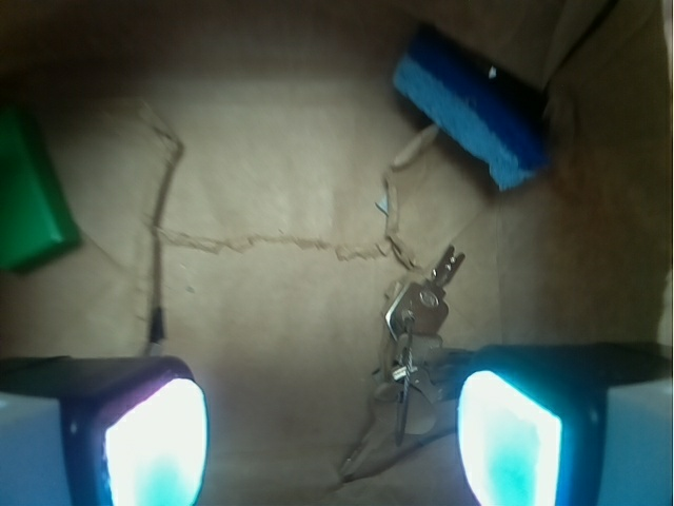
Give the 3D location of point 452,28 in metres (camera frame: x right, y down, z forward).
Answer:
(0.046, -0.081, 0.117)

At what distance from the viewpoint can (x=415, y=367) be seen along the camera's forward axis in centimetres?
15.1

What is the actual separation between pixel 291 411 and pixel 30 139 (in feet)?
0.520

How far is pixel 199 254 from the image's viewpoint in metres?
0.149

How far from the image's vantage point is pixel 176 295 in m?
0.146

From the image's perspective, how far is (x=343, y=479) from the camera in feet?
0.485

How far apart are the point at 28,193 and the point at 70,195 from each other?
16 mm

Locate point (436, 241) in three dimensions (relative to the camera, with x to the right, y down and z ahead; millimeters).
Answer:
(54, -8, 161)

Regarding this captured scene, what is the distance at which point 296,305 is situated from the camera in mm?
154

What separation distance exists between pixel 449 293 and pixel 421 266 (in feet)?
0.060

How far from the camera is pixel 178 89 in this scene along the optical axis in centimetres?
15.1

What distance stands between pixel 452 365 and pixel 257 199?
0.370 feet

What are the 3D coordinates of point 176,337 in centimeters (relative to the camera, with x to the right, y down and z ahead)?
(-6.0, 3.3, 14.4)

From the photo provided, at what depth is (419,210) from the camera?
0.161m

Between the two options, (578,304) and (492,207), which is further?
(492,207)

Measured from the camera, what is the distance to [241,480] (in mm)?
145

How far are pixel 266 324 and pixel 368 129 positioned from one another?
0.329 ft

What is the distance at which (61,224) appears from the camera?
0.132 meters

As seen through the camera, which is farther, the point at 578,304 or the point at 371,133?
the point at 371,133

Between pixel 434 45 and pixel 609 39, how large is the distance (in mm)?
61
